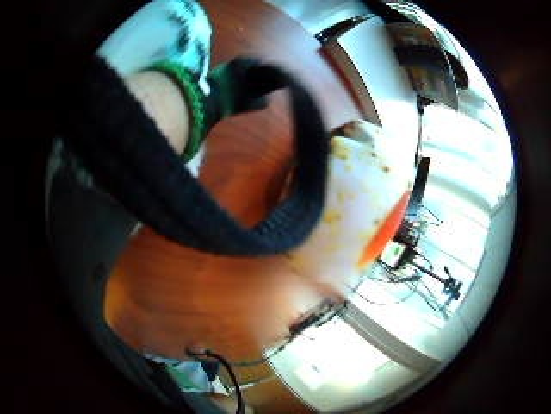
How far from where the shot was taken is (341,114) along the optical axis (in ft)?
0.33

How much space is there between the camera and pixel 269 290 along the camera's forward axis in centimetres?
12.3

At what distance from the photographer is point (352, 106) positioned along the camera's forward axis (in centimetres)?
10.4

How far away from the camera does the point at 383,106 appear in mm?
107

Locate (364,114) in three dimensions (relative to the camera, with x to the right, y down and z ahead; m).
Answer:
(0.096, -0.097, 0.114)

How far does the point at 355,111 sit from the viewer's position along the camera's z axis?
10.9cm

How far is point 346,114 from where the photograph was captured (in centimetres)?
10.5

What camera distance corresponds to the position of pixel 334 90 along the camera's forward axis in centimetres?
9.0

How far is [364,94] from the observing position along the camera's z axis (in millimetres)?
90

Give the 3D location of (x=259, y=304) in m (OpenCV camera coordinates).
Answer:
(-0.024, 0.122, 0.124)

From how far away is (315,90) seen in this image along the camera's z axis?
0.272 feet
